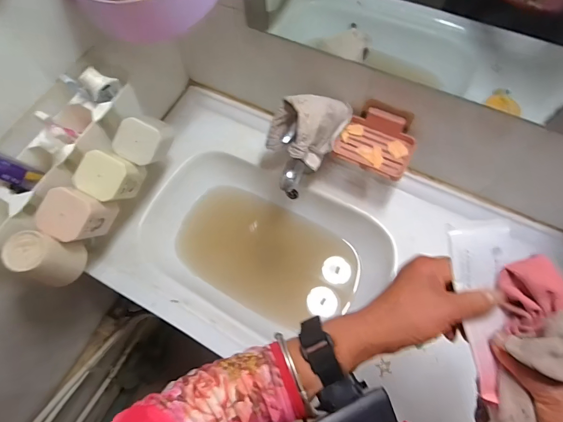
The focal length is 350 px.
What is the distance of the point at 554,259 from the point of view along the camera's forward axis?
638 millimetres

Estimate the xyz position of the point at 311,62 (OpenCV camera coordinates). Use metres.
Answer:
(0.050, -0.257, 0.599)

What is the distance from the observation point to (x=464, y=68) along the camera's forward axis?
0.825m

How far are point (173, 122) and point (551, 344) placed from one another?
0.728 m

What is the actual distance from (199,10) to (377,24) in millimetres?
595

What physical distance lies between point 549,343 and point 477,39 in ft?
2.547

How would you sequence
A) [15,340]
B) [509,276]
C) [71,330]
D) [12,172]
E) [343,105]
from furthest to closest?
[71,330] → [15,340] → [343,105] → [12,172] → [509,276]

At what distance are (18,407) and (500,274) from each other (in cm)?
93.2

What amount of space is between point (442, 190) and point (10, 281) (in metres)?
0.802

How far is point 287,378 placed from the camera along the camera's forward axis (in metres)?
0.300

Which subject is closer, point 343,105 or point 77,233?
point 77,233

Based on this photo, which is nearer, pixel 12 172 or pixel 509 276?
pixel 509 276

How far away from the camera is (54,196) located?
469 millimetres

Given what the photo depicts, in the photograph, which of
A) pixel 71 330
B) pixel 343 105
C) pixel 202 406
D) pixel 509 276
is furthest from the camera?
pixel 71 330

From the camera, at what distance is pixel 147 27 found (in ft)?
1.578

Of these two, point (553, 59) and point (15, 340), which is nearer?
point (15, 340)

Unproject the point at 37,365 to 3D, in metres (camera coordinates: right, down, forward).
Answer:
(-0.522, 0.328, 0.748)

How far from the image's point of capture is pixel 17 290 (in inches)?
24.56

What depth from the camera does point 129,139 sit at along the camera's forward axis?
53.2cm

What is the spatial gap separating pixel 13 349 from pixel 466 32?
1181 mm

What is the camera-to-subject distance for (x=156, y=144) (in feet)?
1.775

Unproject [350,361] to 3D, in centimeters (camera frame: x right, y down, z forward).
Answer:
(5.7, 12.5, 30.7)

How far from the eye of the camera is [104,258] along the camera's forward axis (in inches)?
25.66
